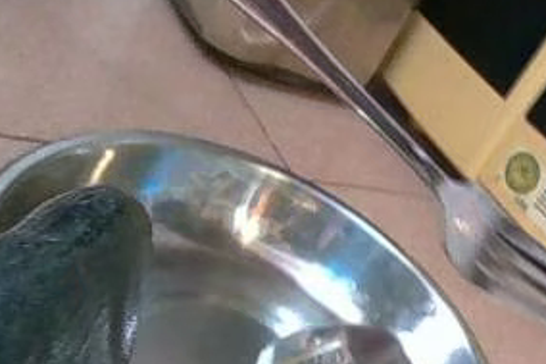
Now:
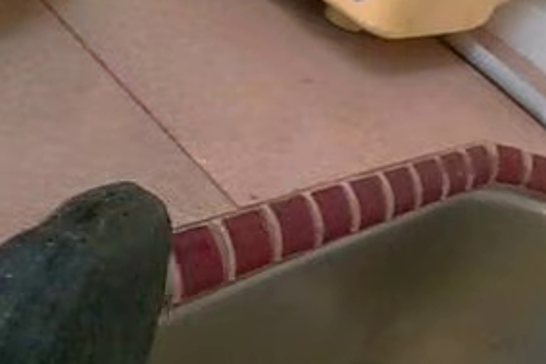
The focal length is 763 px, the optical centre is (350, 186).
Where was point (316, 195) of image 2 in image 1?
out of view
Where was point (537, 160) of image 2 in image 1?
out of view
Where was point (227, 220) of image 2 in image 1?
out of view
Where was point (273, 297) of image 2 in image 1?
out of view
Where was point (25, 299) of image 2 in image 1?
on the gripper
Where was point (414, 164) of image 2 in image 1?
out of view
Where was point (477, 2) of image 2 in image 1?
out of view
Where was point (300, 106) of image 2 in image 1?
out of view
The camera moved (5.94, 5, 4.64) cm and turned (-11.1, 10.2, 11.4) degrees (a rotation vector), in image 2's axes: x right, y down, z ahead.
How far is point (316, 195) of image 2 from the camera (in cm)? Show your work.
Same point in image 1: out of view, so can't triangulate
Depth by eye ≈ 23.9 cm
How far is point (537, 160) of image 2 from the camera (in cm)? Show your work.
Same point in image 1: out of view, so can't triangulate
Depth by eye ≈ 33.6 cm
